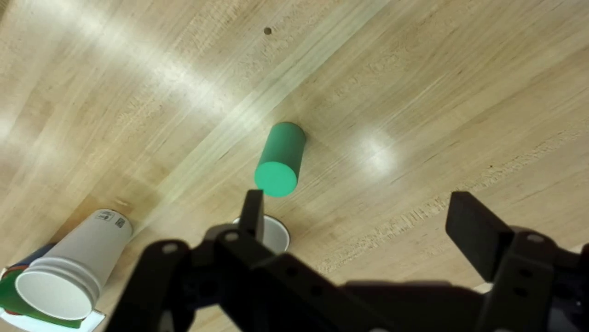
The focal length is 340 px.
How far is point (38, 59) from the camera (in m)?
0.34
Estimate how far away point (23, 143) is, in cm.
40.0
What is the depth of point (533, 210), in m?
0.36
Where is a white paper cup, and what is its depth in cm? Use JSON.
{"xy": [277, 236], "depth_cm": 40.4}
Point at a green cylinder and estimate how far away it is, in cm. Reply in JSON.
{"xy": [279, 165], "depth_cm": 27.4}
